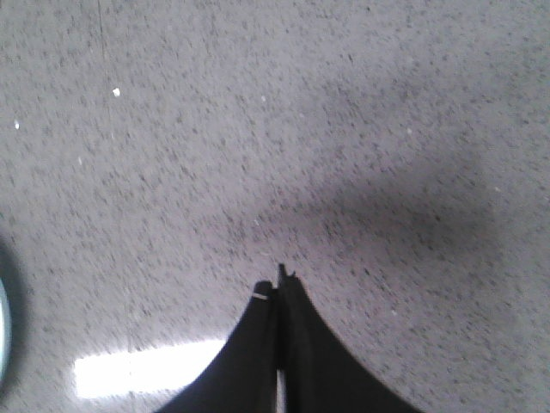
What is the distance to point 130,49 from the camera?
31.3 centimetres

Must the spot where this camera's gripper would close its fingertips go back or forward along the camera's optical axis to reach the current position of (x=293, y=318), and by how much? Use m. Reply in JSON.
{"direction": "back", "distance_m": 0.027}

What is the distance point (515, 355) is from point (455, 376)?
41 mm

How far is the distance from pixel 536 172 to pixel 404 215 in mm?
93

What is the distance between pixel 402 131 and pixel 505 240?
0.324 feet

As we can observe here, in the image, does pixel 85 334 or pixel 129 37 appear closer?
pixel 85 334

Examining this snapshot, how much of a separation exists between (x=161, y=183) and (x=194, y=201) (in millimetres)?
27

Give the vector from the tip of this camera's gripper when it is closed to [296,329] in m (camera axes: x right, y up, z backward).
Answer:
(0.002, 0.005, 0.031)

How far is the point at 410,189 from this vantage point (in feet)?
0.950

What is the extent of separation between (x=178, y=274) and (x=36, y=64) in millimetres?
188

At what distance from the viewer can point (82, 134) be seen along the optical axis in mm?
306

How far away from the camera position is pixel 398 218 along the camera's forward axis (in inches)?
11.33

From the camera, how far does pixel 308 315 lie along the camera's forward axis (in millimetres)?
92

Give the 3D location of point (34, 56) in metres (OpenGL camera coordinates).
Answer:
(-0.176, 0.104, -0.316)

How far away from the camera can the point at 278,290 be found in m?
0.107

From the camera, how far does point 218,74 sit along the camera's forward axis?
30.7 cm

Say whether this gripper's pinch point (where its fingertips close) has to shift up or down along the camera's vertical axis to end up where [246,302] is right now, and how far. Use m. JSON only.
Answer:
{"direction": "down", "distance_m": 0.039}

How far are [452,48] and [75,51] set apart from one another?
0.894 ft

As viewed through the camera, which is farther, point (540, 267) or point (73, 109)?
point (73, 109)

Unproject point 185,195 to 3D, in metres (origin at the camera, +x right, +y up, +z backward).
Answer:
(-0.061, 0.001, -0.297)

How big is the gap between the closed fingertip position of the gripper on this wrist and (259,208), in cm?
17.9

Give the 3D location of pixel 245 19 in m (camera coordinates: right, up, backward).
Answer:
(-0.020, 0.129, -0.311)

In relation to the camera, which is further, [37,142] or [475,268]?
[37,142]

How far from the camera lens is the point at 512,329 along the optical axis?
275 millimetres

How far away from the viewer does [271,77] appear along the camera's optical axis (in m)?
0.305
